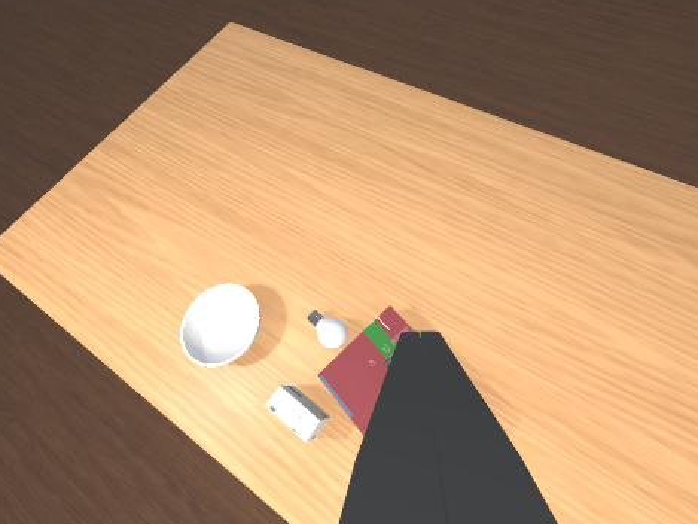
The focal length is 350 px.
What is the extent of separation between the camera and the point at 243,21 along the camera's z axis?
7.211 feet

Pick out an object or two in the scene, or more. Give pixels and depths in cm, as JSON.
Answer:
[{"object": "box", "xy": [298, 413], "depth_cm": 41.4}, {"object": "bulb", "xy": [329, 329], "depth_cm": 44.4}, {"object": "bowl", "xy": [221, 325], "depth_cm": 51.6}]

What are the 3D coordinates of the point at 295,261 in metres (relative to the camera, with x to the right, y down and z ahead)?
(-0.072, -0.006, 0.526)

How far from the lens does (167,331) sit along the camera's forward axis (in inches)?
21.08

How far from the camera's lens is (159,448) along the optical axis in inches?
56.36

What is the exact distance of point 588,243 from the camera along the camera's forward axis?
1.426 feet

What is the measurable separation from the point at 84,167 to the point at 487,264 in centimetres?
71.6

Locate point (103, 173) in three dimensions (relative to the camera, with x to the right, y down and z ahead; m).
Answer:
(-0.422, -0.163, 0.667)

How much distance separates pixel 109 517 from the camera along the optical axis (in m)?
1.398

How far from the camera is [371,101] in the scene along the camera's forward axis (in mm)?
597

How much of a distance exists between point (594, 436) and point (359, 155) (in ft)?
1.605

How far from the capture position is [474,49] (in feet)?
5.689

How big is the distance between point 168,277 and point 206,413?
20.3cm

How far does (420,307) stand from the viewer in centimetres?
46.3
